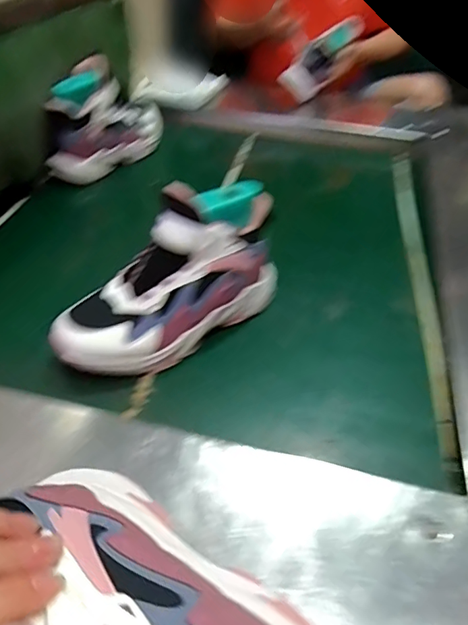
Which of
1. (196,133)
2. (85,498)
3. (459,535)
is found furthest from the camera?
(196,133)

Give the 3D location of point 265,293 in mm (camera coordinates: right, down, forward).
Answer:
(38, -24, 588)

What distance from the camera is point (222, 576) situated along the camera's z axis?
268 mm

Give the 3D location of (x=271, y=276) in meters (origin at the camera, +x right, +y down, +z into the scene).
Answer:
(0.046, -0.044, 0.586)

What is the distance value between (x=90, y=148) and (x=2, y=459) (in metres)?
0.565

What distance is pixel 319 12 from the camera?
119.6 centimetres

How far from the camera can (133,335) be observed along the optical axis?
48.9cm

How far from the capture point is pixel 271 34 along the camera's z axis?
1.140m

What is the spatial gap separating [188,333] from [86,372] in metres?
0.113

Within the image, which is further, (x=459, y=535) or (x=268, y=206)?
(x=268, y=206)

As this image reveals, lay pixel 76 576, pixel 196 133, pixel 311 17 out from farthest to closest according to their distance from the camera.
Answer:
pixel 311 17 → pixel 196 133 → pixel 76 576

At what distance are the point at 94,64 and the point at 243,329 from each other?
0.535 metres

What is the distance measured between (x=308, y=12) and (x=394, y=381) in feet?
3.417

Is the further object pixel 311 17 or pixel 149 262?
pixel 311 17

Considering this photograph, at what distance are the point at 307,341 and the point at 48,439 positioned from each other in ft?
0.987

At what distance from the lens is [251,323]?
1.913ft

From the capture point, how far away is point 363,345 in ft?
1.876

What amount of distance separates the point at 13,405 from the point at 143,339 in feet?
0.442

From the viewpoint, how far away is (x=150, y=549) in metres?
0.262

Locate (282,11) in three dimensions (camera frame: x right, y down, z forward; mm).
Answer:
(116, -710, 1134)

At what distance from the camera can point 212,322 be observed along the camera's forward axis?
21.41 inches

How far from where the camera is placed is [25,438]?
416 mm

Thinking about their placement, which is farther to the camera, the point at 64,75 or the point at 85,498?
the point at 64,75
